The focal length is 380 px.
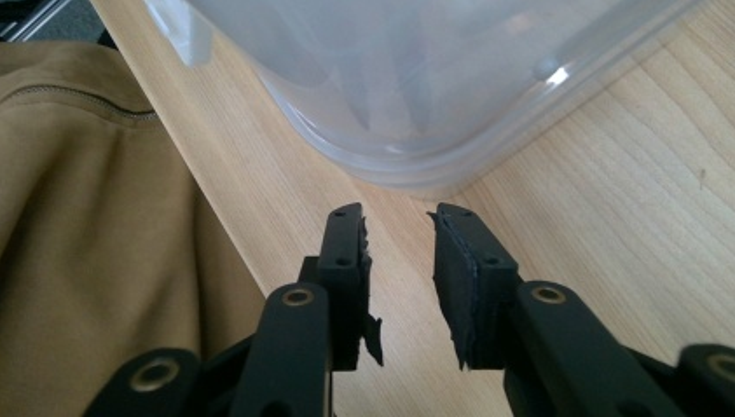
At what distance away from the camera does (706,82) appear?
181mm

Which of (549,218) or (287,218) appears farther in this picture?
(287,218)

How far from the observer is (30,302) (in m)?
0.195

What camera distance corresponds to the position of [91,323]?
0.210 metres

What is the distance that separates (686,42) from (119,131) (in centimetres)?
34.3

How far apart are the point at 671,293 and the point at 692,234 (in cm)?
2.9

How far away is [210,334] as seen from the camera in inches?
10.03

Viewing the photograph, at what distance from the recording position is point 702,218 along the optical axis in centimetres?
17.6

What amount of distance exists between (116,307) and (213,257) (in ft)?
0.201

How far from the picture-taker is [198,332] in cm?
24.4

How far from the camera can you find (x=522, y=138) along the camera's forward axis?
0.642ft

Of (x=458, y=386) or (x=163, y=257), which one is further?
(x=163, y=257)

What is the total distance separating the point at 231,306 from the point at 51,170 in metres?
0.132

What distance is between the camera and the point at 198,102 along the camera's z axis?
24.6 cm

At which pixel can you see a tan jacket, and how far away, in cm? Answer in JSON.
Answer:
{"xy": [93, 227], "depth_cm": 22.7}

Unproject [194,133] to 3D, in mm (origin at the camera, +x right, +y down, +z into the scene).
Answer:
(-111, -49, 244)

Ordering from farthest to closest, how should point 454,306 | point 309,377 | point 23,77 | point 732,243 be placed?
point 23,77 > point 732,243 > point 454,306 > point 309,377

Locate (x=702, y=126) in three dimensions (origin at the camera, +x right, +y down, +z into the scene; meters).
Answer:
(0.160, -0.039, 0.179)
